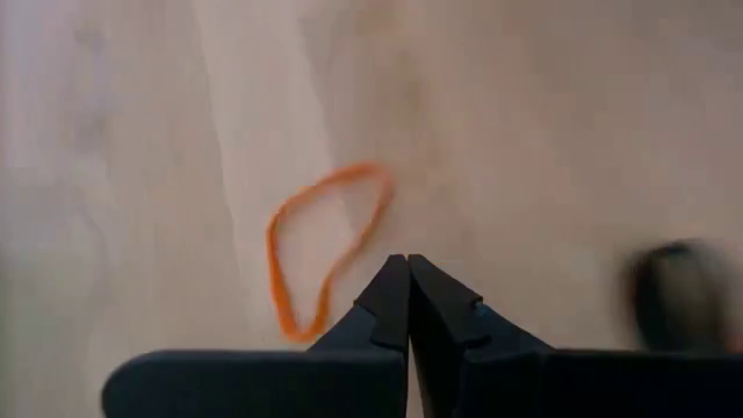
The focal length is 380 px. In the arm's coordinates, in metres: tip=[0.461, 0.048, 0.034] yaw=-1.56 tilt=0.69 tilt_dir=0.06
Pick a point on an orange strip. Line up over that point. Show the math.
Orange strip: pixel (362, 170)
Where the gripper would land: (405, 292)
Error right in the image ≈ -0.016 m
Error up in the image ≈ 0.049 m
Image right, in the arm's axes = (cos(yaw), sin(yaw)) = (cos(-1.56), sin(-1.56)) = (0.011, -1.000)
Image up, in the arm's axes = (-sin(yaw), cos(yaw)) = (1.000, 0.011)
Move = error right × image right + error up × image up = -0.016 × (0.011, -1.000) + 0.049 × (1.000, 0.011) = (0.049, 0.017) m
Goal = tip + move = (0.461, 0.048) + (0.049, 0.017) = (0.510, 0.065) m
Length of the move = √(0.049² + 0.017²) = 0.052 m
Lined up already (within 0.02 m)? 0.052 ≥ 0.02, so no
